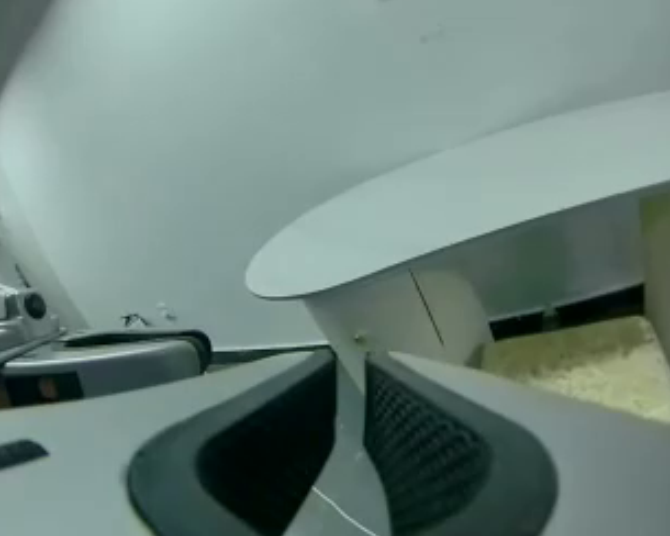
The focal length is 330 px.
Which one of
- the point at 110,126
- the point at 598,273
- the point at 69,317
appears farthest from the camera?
the point at 69,317

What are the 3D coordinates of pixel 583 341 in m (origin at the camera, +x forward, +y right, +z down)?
(0.553, 0.466, 0.159)

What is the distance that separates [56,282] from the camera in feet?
7.901

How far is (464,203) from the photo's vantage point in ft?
1.809

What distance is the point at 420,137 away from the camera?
3.043 feet

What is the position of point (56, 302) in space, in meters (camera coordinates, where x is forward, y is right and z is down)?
(2.613, -2.554, 0.426)

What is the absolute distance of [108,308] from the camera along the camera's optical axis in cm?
222.1

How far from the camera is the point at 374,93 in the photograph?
89.9 cm

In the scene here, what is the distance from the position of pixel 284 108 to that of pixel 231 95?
0.218 metres

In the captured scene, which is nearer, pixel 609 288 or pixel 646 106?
pixel 646 106

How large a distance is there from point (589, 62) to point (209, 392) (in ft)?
3.508

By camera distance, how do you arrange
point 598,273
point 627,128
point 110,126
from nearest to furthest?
point 627,128 → point 598,273 → point 110,126

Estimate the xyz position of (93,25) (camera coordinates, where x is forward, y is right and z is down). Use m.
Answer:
(1.039, -1.113, -1.023)

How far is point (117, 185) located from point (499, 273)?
1.779 metres

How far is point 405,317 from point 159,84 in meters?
1.265

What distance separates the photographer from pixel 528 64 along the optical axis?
705 millimetres

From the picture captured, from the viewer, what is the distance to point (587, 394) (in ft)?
1.547

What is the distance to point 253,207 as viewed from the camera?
4.220ft

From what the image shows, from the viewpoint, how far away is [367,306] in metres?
0.619

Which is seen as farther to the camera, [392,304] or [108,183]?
[108,183]

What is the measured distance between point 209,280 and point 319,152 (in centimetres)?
91.8

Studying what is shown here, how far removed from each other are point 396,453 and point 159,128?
150.6 centimetres

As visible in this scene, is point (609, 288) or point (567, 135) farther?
point (609, 288)
